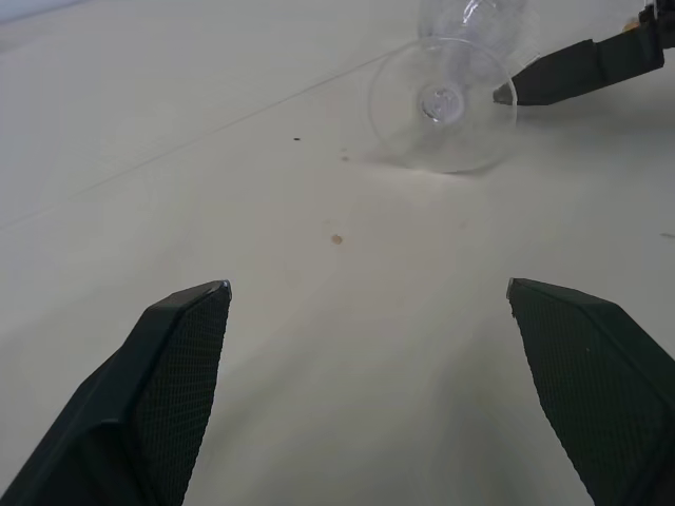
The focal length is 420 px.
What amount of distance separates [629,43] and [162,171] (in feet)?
0.775

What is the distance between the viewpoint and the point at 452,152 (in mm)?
217

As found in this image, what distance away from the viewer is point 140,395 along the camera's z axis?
6.0 cm

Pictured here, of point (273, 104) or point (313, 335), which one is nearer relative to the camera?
point (313, 335)

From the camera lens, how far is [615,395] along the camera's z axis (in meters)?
0.066

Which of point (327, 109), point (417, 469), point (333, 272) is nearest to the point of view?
point (417, 469)

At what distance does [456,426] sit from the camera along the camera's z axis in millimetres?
118

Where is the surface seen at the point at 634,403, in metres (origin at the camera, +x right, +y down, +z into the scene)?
(0.045, 0.022, 0.062)

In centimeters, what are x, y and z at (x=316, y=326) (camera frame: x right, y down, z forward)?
(-0.7, 2.5, 14.9)

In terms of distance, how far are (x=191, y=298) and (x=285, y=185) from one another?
5.36 inches

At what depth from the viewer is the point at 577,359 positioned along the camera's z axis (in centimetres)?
7.5

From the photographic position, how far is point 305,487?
4.04 inches

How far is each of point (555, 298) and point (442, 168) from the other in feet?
0.456

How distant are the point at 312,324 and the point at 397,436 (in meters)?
0.049

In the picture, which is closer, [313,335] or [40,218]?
[313,335]

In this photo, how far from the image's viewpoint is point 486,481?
0.340ft

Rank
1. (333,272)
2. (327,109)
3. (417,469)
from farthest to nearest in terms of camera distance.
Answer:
(327,109), (333,272), (417,469)

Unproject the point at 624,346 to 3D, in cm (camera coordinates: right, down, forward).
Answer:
(4.6, 1.4, 6.5)

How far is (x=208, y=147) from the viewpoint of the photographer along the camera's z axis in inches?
9.43

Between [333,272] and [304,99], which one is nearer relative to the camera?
[333,272]

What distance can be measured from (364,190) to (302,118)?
0.247ft

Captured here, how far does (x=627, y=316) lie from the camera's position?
72 millimetres

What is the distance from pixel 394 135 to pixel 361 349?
0.133 metres
